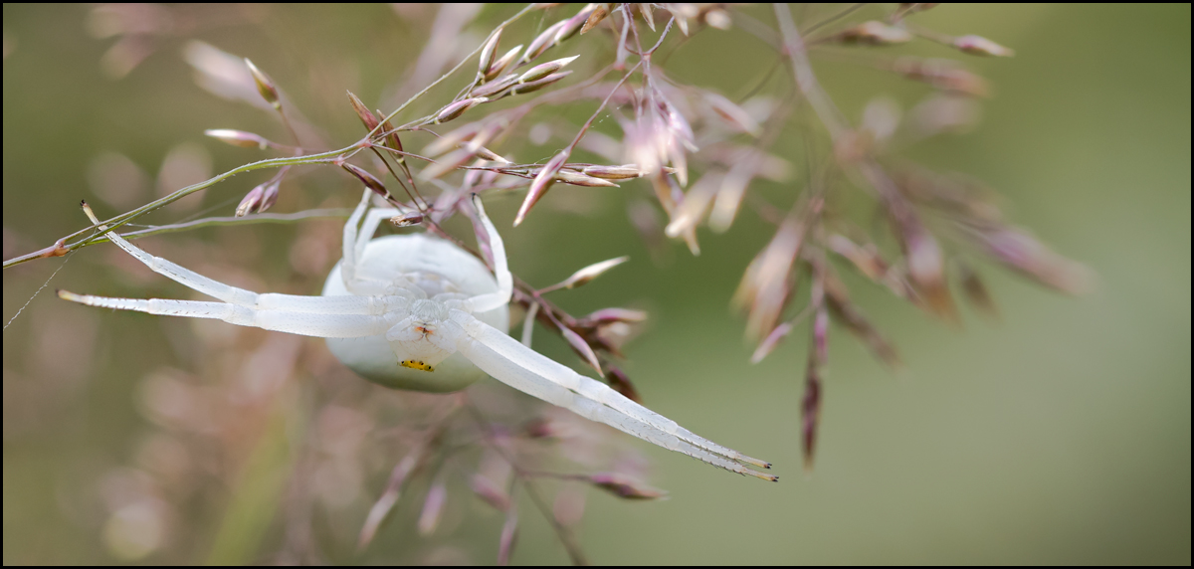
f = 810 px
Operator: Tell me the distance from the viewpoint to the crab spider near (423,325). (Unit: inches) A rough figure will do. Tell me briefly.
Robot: Depth: 1 inch.
